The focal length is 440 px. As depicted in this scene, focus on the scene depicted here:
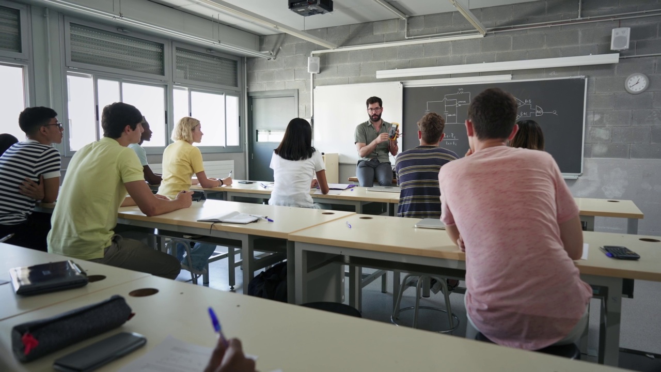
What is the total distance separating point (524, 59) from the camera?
19.0 feet

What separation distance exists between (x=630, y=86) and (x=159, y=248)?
550 centimetres

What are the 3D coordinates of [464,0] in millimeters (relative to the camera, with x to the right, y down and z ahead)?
(1747, -2413, 5777)

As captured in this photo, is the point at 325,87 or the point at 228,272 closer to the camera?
the point at 228,272

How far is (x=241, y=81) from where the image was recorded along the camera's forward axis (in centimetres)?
816

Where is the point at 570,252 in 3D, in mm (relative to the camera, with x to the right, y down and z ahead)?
(779, 217, 1439)

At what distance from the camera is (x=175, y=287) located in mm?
1353

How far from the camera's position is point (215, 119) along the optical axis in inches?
311

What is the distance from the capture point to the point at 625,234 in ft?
6.67

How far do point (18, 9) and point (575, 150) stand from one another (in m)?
6.78

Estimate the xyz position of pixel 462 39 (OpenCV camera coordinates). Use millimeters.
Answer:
(1818, -2016, 6082)

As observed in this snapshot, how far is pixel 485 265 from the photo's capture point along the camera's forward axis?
1.34 metres

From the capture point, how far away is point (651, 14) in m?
5.13

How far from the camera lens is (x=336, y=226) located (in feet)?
7.56

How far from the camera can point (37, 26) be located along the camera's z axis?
5.11 metres

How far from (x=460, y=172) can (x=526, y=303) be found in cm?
44

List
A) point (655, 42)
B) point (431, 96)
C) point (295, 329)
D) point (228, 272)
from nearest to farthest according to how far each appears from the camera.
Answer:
point (295, 329), point (228, 272), point (655, 42), point (431, 96)

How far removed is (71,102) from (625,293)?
6.05 metres

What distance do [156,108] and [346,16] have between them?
3183mm

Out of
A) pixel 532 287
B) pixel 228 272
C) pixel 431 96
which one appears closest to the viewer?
pixel 532 287

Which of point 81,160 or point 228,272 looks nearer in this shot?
point 81,160

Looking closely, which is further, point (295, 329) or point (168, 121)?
point (168, 121)

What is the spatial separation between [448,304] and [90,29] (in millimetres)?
5568
